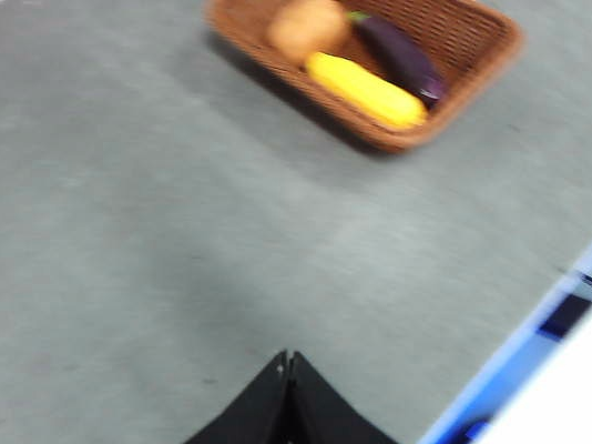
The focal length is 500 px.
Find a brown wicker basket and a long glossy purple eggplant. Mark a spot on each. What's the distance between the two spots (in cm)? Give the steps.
Brown wicker basket: at (469, 39), depth ≈ 52.5 cm
Long glossy purple eggplant: at (409, 69), depth ≈ 52.0 cm
Offset in the image plane ≈ 7.1 cm
Depth offset = 52.5 - 52.0 = 0.5 cm
Distance = sqrt(offset in the image plane^2 + depth offset^2) = sqrt(7.1^2 + 0.5^2) = 7.1 cm
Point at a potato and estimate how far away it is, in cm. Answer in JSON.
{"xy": [306, 27], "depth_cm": 56.0}
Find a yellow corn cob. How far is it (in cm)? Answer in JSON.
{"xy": [395, 108], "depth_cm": 48.4}
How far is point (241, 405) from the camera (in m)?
0.099
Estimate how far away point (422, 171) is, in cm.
50.0
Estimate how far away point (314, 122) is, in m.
0.541
